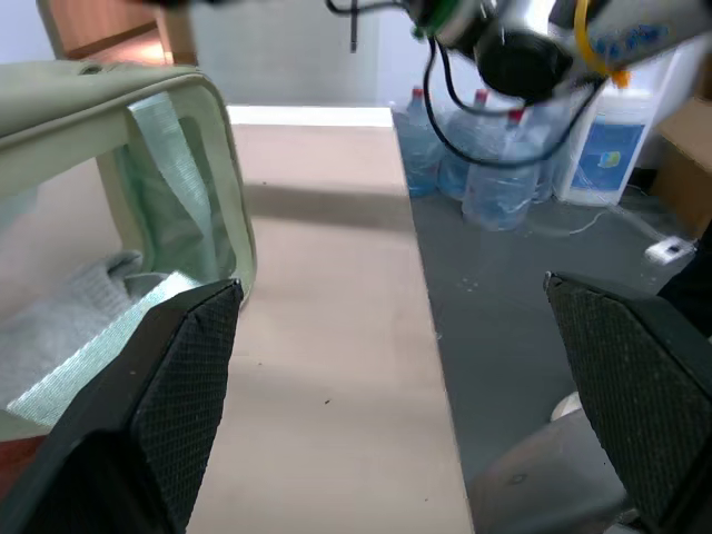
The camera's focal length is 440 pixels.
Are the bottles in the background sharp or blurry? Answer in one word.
Blurry
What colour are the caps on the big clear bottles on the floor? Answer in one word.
Red
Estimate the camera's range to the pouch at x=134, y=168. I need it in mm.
229
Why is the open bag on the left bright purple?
It isn't purple; it's pale green.
